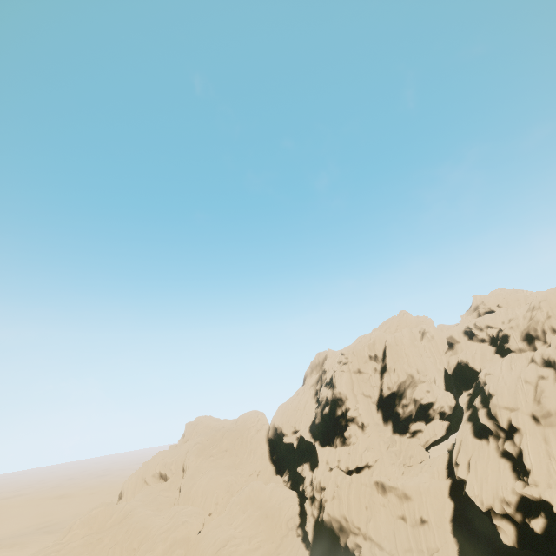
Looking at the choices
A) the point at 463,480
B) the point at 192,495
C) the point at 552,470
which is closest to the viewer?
the point at 552,470

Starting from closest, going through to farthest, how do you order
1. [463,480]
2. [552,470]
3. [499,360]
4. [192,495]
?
[552,470] → [463,480] → [499,360] → [192,495]

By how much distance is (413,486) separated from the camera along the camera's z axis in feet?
131

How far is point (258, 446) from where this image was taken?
2758 inches

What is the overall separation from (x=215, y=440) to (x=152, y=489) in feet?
53.1

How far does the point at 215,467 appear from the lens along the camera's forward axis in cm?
6328

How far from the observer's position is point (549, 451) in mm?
31172

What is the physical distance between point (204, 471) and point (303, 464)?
2270 cm

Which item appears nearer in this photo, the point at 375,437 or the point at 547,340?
the point at 547,340

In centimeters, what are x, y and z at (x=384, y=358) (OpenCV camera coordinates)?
(2012, 1519, 5256)

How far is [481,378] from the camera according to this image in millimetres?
46562

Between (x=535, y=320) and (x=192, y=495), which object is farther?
(x=192, y=495)

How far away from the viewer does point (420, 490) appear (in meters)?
39.5

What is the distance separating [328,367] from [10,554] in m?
85.3

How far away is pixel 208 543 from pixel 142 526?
12658mm

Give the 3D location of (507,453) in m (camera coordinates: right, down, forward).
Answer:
(29.73, 22.76, 35.97)

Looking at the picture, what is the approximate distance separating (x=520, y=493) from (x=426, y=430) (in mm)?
21737

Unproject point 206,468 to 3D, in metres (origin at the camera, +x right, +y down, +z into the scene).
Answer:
(-16.32, 43.43, 63.31)

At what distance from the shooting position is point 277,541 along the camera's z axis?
158 feet

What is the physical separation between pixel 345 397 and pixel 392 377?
910 cm

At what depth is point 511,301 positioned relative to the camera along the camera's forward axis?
199 feet

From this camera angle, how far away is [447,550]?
3553cm

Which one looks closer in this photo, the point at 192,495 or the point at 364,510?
the point at 364,510
